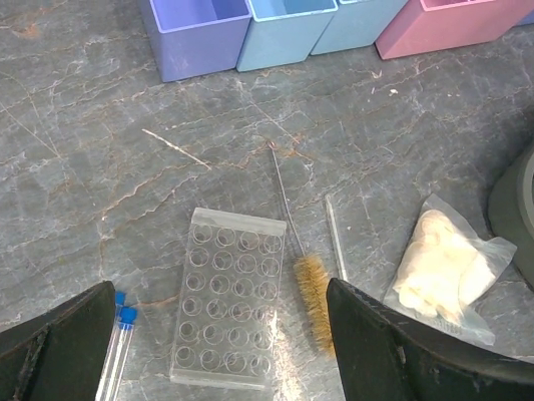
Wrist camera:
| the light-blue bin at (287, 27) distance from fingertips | 263 mm |
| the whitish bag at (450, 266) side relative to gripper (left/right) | right |
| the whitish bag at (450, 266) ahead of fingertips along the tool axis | 124 mm |
